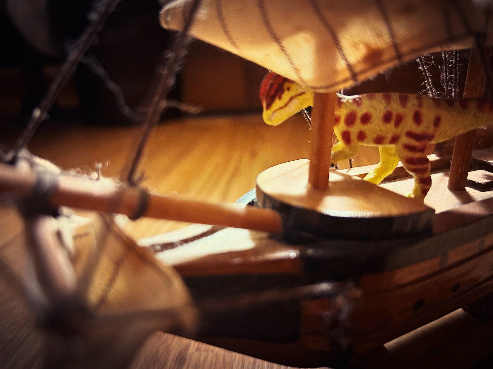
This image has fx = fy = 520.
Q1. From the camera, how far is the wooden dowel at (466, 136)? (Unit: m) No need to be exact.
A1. About 0.20 meters.

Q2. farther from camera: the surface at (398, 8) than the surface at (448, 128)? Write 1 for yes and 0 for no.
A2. 0

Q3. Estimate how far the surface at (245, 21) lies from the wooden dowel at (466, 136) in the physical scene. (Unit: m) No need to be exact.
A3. About 0.11 meters.

